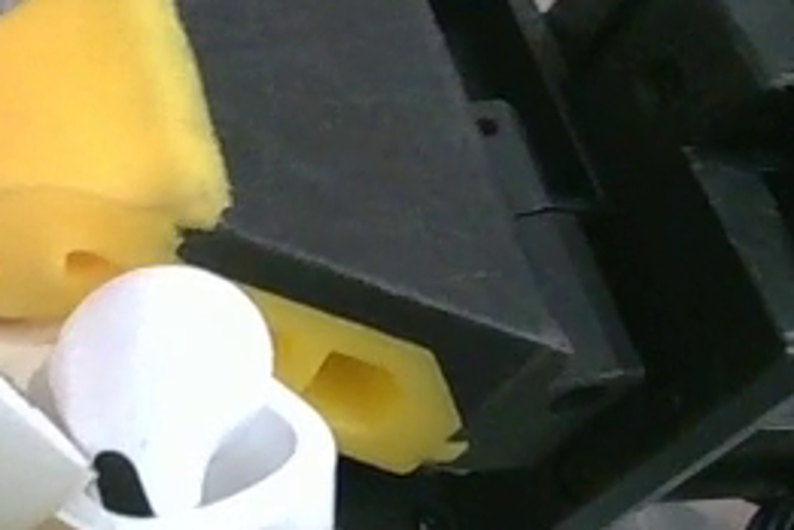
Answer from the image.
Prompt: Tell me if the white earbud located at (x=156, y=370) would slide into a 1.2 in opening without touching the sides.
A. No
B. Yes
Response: B. Yes

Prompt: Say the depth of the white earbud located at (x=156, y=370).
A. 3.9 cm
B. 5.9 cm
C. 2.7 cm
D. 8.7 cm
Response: D. 8.7 cm

